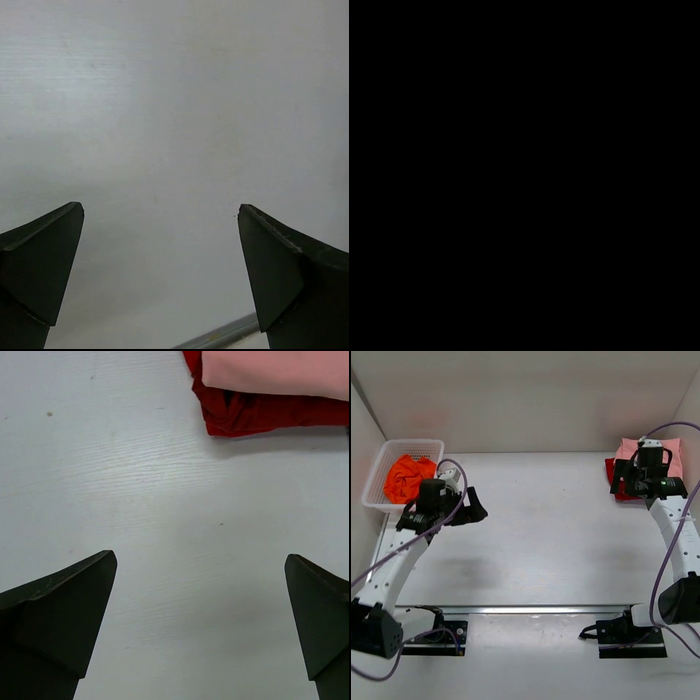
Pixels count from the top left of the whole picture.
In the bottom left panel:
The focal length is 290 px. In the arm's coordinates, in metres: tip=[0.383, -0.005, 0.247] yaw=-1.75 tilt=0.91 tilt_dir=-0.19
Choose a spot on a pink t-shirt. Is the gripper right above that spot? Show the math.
Pink t-shirt: pixel (313, 373)
Where the gripper would land: (203, 545)
Offset right in the image ≈ 0.099 m
Offset up in the image ≈ 0.163 m
Image right, in the arm's axes = (cos(yaw), sin(yaw)) = (cos(-1.75), sin(-1.75)) = (-0.178, -0.984)
Image up, in the arm's axes = (-sin(yaw), cos(yaw)) = (0.984, -0.178)
Move = offset right · image right + offset up · image up = 0.099 · (-0.178, -0.984) + 0.163 · (0.984, -0.178) = (0.143, -0.126) m
Target = tip + move = (0.383, -0.005) + (0.143, -0.126) = (0.526, -0.131) m
Distance to move = √(0.143² + (-0.126)²) = 0.191 m
Lined up (within 0.02 m)? 0.191 ≥ 0.02, so no
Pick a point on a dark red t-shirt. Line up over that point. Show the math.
Dark red t-shirt: pixel (270, 416)
Where the gripper would land: (203, 545)
Offset right in the image ≈ 0.070 m
Offset up in the image ≈ 0.141 m
Image right, in the arm's axes = (cos(yaw), sin(yaw)) = (cos(-1.75), sin(-1.75)) = (-0.178, -0.984)
Image up, in the arm's axes = (-sin(yaw), cos(yaw)) = (0.984, -0.178)
Move = offset right · image right + offset up · image up = 0.070 · (-0.178, -0.984) + 0.141 · (0.984, -0.178) = (0.126, -0.094) m
Target = tip + move = (0.383, -0.005) + (0.126, -0.094) = (0.509, -0.099) m
Distance to move = √(0.126² + (-0.094)²) = 0.157 m
Lined up already (within 0.02 m)? 0.157 ≥ 0.02, so no
